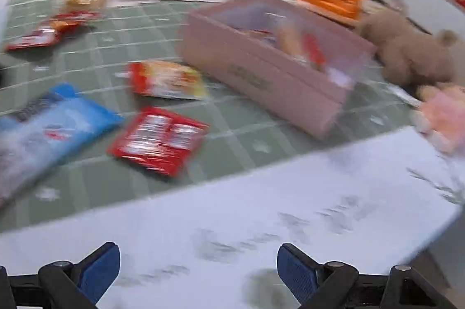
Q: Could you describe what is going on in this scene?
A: Several colorful packets and an open pink box sit on a table covered with a green checked cloth and a white patterned one. Soft toys are visible at the right, and the gripper's fingers show along the bottom edge. The picture is somewhat blurry.
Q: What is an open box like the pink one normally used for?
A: It is normally used for holding and storing things.
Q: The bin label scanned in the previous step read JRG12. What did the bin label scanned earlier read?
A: JRG12
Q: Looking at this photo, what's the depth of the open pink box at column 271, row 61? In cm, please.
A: 30.4 centimetres.
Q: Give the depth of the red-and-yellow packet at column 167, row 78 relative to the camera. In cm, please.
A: 32.9 centimetres.
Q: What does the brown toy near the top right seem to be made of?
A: It seems to be made of soft, plush fabric.
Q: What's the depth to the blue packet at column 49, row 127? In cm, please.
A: 26.9 centimetres.
